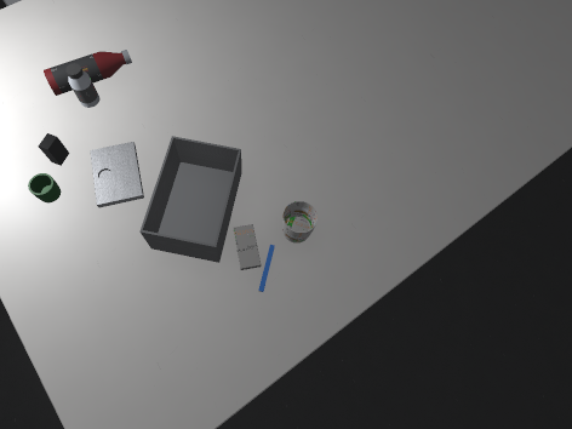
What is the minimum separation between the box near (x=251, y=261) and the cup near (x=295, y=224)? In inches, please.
approx. 2.1 inches
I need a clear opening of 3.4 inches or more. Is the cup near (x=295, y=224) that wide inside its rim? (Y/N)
N
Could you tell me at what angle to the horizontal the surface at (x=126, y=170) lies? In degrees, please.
approx. 0 deg
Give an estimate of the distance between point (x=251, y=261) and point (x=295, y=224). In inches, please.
approx. 4.6 inches
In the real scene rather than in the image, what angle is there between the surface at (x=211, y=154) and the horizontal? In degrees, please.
approx. 90 deg
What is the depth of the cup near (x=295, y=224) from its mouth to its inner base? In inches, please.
approx. 2.6 inches
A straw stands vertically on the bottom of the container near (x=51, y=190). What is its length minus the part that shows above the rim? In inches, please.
approx. 1.6 inches
